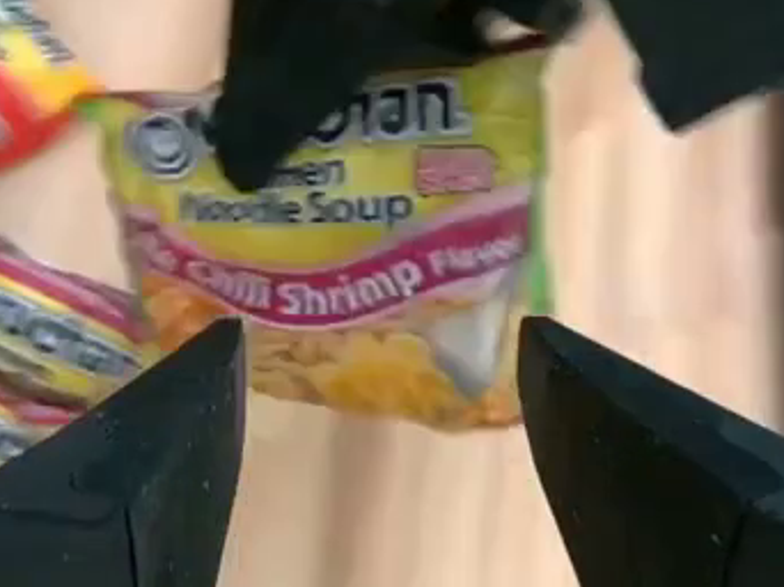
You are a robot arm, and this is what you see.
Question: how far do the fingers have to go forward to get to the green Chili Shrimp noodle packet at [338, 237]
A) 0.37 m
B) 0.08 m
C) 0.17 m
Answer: B

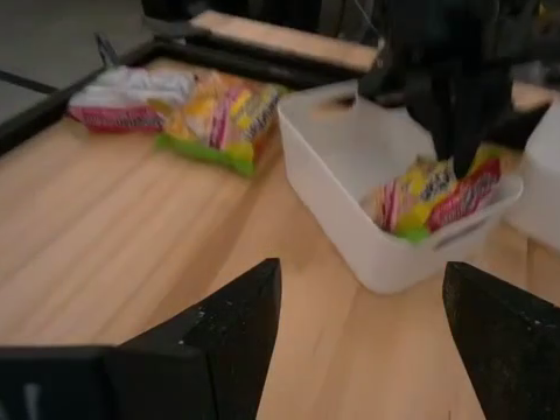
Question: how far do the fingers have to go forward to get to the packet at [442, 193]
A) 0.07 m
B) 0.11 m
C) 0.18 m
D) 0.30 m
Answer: C

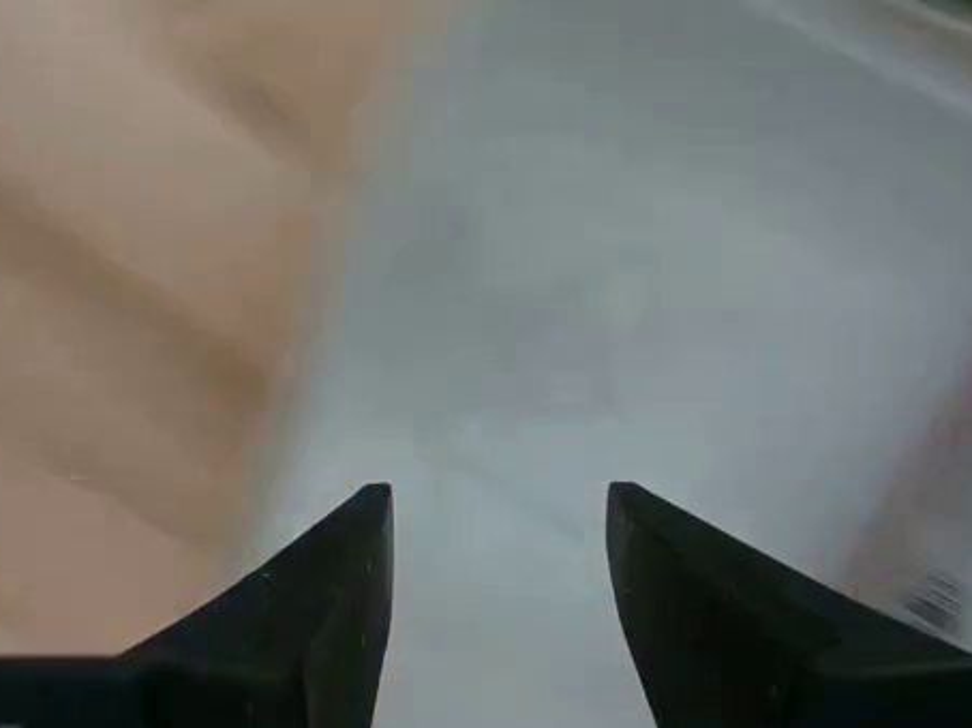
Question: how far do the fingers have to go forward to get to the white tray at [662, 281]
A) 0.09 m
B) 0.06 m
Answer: B

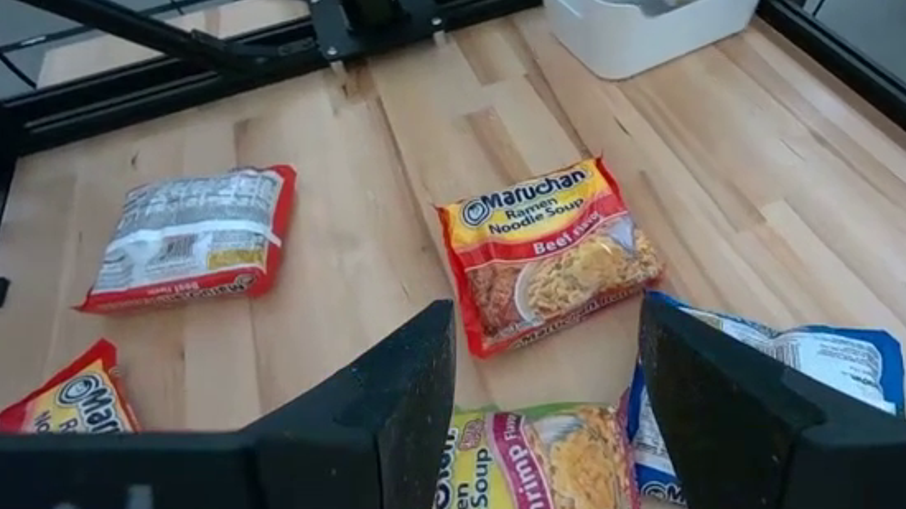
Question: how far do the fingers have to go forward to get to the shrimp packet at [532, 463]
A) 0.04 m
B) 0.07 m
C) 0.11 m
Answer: C

